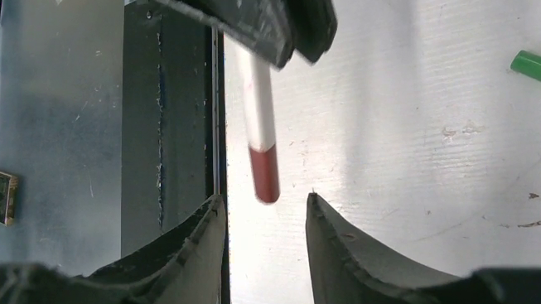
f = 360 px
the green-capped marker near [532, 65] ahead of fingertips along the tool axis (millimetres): 97
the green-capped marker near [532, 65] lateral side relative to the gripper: right
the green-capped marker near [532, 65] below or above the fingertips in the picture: above
